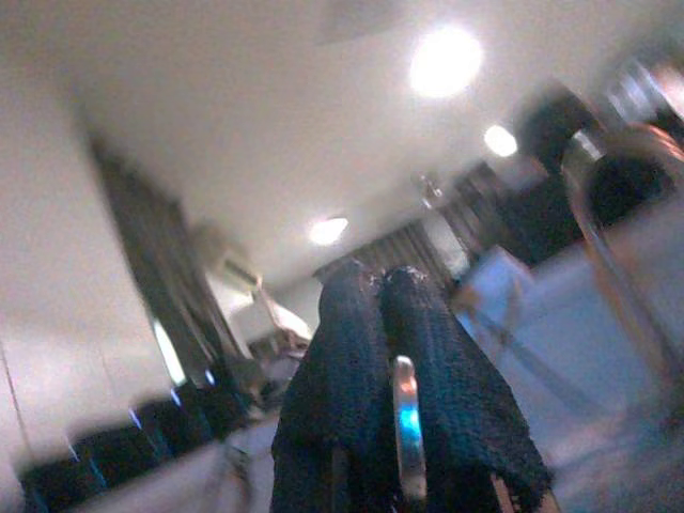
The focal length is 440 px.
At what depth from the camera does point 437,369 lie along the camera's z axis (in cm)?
6.4

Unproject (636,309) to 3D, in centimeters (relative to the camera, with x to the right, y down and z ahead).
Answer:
(34.1, 6.3, 49.8)

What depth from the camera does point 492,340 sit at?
538 mm

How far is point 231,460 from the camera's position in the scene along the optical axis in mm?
524

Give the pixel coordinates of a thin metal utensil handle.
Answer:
(404, 422)

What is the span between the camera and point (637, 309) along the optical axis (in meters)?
0.497

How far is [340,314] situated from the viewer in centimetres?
7.5

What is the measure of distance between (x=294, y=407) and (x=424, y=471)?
2.1cm

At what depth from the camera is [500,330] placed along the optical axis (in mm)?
538

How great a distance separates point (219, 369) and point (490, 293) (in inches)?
15.39

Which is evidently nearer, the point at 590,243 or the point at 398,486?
the point at 398,486

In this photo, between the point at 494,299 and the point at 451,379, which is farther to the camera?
the point at 494,299

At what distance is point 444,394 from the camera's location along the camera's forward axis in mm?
62

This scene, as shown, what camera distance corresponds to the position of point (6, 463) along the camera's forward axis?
66.4 centimetres

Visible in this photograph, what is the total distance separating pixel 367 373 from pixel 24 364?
93.7 cm

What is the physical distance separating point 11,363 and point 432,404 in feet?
3.049

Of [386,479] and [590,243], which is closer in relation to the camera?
[386,479]

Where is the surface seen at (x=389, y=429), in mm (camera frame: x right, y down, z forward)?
(6, 25, 61)
